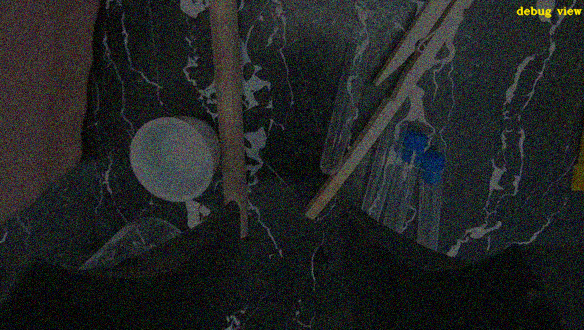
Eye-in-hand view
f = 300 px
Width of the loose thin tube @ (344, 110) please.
0.014 meters
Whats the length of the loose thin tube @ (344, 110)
0.078 meters
